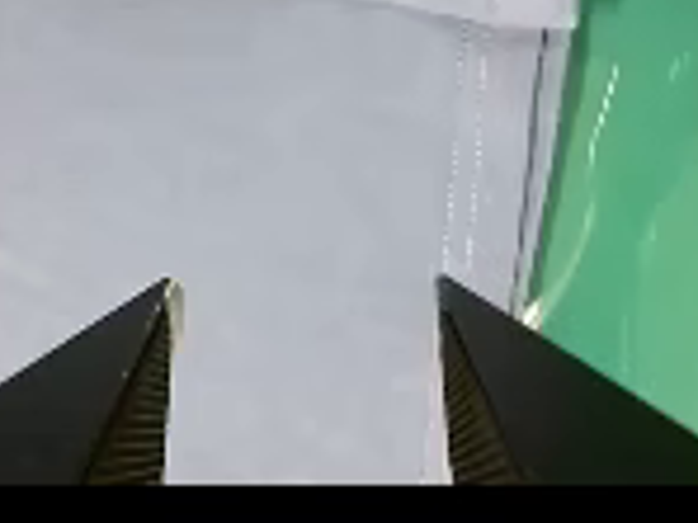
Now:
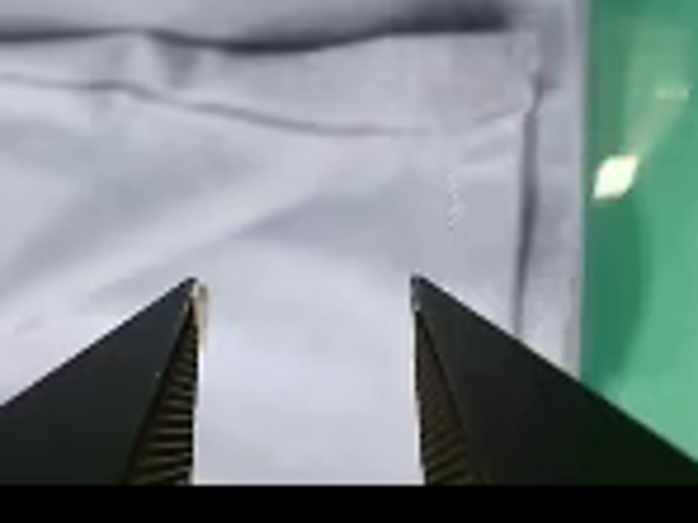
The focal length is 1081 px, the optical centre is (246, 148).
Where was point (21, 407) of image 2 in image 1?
on the gripper
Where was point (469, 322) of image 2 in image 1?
on the gripper
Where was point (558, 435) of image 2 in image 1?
on the gripper
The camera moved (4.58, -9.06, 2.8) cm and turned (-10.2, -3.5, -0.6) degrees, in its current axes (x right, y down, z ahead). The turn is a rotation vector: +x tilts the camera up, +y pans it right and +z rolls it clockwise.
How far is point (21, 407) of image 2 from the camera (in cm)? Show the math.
Match in image 1: it moves with the camera, so can't triangulate
Estimated depth ~ 12.2 cm
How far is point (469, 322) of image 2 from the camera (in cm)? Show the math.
Match in image 1: it moves with the camera, so can't triangulate
Estimated depth ~ 14.5 cm
